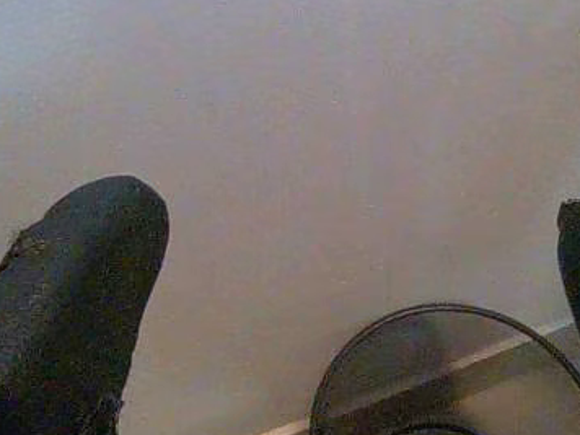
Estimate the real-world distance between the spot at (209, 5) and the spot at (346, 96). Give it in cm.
~12.7 cm
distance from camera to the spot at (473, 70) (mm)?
~485 mm
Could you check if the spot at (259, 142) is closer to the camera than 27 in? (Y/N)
Y
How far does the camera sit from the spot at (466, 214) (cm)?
~60.9 cm
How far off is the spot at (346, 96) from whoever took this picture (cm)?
~46.2 cm
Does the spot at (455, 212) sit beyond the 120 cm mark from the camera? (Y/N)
N
